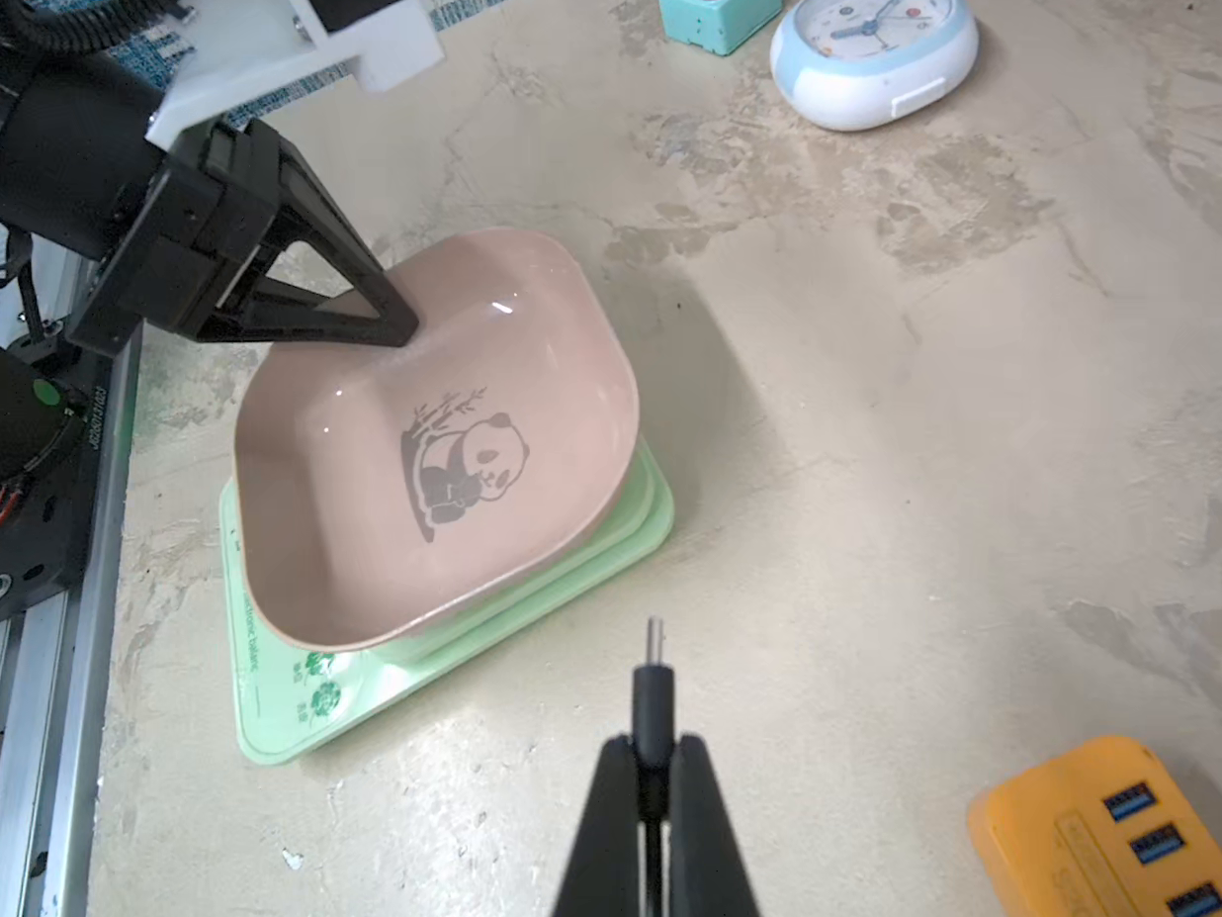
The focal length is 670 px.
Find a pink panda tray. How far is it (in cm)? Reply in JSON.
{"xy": [431, 464], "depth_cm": 30.0}
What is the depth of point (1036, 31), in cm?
38.9
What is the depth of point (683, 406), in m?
0.309
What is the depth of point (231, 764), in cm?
26.8
